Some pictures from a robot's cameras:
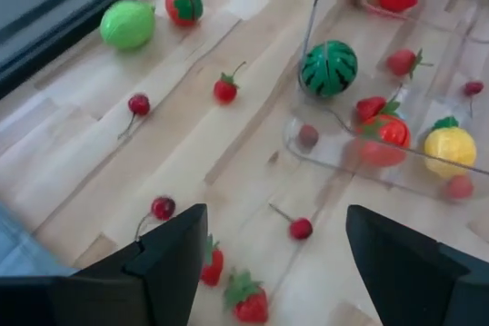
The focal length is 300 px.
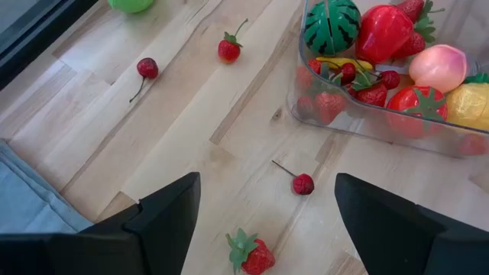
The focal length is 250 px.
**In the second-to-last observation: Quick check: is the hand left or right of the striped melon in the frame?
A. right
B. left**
B.

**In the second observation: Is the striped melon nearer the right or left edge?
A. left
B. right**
B.

